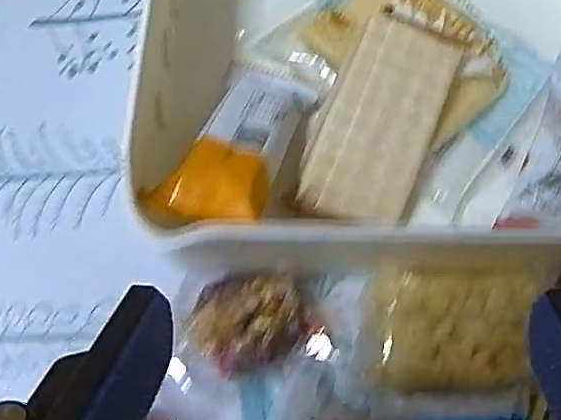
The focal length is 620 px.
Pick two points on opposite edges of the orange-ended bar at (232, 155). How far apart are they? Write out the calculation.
Actual size ~ 4.0 cm
Endpoints: (202, 132), (272, 185)
Size in the image = sqrt((272 - 202)**2 + (185 - 132)**2) = 88 px
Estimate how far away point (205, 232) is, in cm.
22.1
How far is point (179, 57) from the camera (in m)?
0.339
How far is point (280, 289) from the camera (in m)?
0.274
